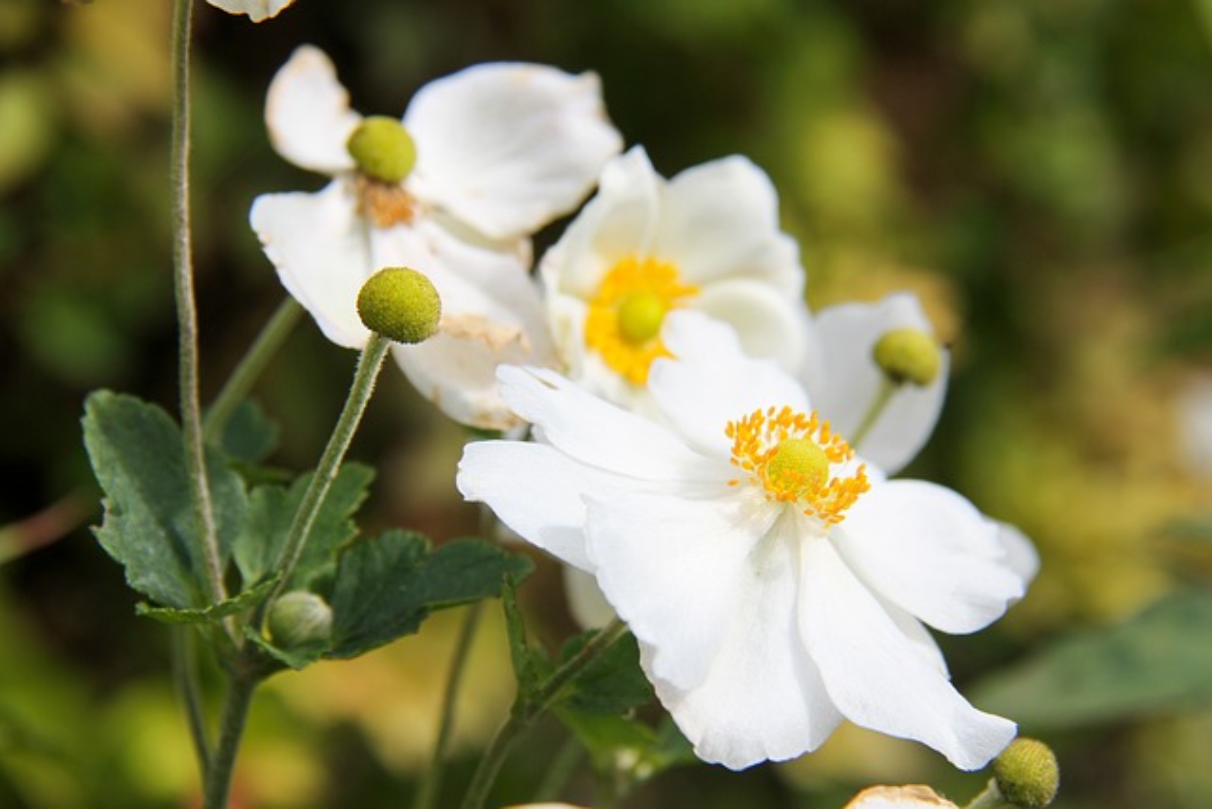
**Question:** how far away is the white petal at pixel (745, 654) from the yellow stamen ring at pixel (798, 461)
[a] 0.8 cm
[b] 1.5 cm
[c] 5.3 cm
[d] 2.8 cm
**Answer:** d

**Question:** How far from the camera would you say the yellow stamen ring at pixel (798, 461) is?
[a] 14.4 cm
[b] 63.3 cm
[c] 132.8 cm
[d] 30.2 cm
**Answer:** d

